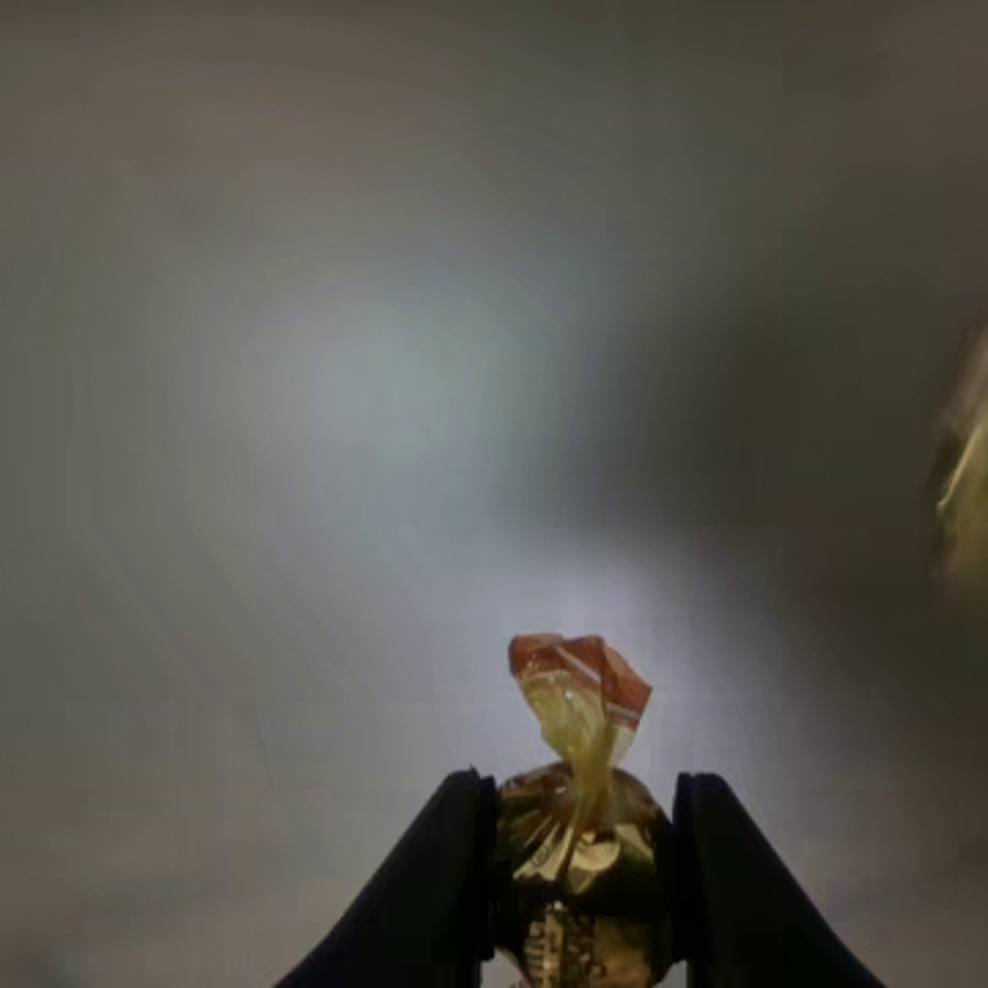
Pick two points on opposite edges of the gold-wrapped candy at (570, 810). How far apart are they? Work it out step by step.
Physical size: about 1.5 cm
Endpoints: (500, 810), (660, 810)
Apparent size = 660 - 500 = 160 px
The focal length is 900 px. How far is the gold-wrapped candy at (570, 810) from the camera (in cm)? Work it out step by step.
Distance from the camera = focal length * physical size / apparent size = 900 * 1.5 / 160 = 8.4 cm
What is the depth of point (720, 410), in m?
0.23
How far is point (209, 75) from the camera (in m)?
0.23
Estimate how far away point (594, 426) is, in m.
0.24
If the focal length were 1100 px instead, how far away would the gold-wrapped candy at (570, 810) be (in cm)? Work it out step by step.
Distance from the camera = focal length * physical size / apparent size = 1100 * 1.5 / 160 = 10.3 cm
